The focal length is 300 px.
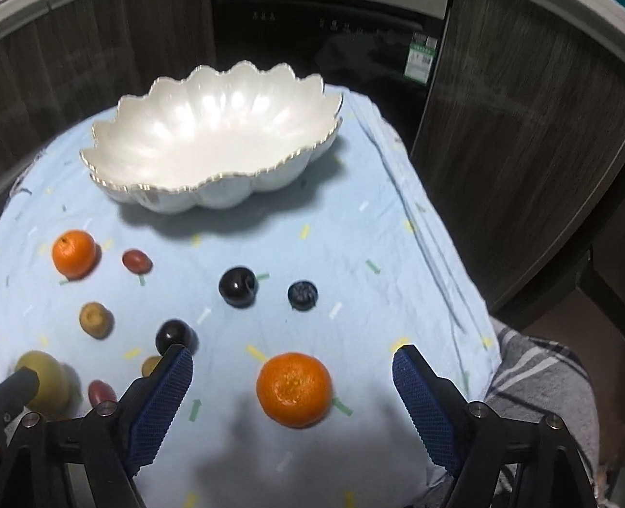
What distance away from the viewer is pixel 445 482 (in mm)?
131

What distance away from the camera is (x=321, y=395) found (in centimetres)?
14.8

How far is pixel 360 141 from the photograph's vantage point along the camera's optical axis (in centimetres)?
34.8

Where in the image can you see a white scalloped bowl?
(172, 189)

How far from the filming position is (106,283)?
21.2 cm

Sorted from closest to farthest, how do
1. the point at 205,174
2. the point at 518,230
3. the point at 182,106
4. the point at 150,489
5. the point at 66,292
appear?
1. the point at 150,489
2. the point at 66,292
3. the point at 205,174
4. the point at 182,106
5. the point at 518,230

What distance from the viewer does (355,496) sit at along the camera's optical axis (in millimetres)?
134

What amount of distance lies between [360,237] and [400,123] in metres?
0.350

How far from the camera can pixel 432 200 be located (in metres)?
0.553

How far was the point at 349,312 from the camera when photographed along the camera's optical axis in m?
0.212

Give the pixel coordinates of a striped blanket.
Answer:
(539, 380)

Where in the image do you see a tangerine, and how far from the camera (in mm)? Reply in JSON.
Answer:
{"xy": [294, 389], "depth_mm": 148}

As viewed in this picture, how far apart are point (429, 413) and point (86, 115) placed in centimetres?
82.6

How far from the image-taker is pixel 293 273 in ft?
0.756

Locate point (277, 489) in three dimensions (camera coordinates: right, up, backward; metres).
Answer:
(-0.018, -0.139, -0.135)

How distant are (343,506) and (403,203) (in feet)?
0.857

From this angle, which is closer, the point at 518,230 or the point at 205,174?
the point at 205,174

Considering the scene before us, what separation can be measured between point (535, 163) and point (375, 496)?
0.482 m

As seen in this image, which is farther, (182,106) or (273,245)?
(182,106)

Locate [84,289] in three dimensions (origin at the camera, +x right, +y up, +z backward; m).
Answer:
(-0.201, -0.030, -0.206)
